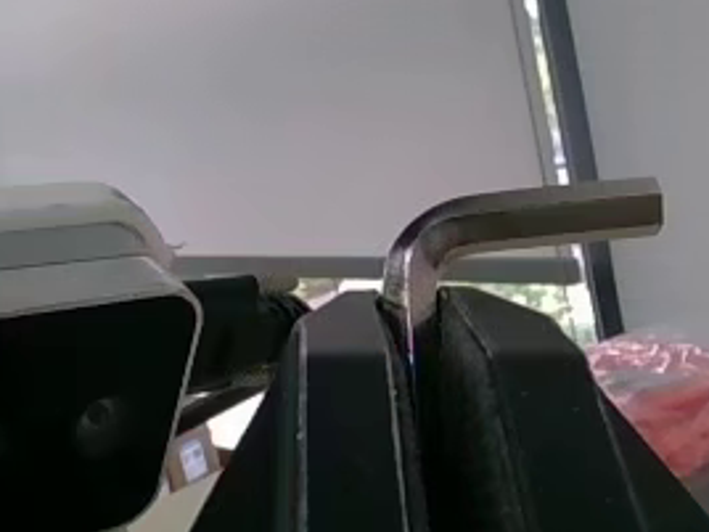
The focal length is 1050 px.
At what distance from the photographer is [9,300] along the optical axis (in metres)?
0.124

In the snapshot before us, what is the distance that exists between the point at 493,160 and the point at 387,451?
1.078 metres

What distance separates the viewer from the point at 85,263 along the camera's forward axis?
135 millimetres

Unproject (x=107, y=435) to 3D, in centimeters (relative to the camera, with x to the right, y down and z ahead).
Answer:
(-3.5, 2.4, 14.6)

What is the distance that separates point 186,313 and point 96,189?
0.078 feet

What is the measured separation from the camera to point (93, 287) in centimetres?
13.2

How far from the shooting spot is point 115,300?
13.3 cm

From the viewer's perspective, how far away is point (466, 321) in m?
0.085

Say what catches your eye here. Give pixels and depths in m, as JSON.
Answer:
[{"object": "loose hex key", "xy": [514, 213], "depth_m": 0.103}]

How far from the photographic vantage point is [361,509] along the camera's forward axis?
6.4 cm

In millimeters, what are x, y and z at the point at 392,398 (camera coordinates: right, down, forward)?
(3, 9, 75)

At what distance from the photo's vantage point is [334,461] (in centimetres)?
6.7

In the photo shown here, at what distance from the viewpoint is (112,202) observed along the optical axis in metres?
0.145
